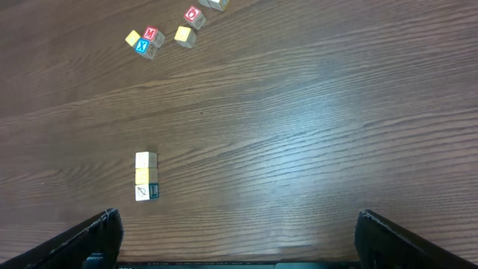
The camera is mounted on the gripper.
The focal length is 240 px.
Q1. Measured only along the gripper's pointing direction, how far away from the fingertips is the cream cube at (146, 158)?
A1. 336 mm

Q2. Estimate how far the cream cube at (146, 158) sits to the left or right of the gripper tips.
A2. 178 mm left

